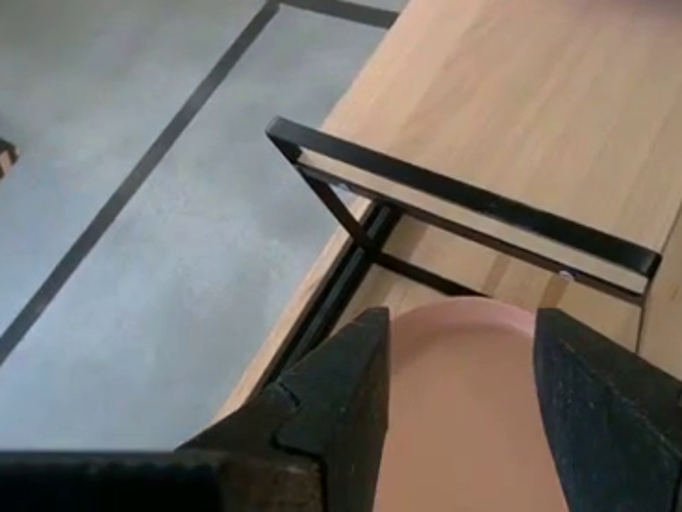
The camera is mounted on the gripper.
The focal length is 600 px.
hand-frame displacement to the plate @ [471, 505] (cm; use signs: + is right and down and forward) = 2.4, 22.8, 19.1
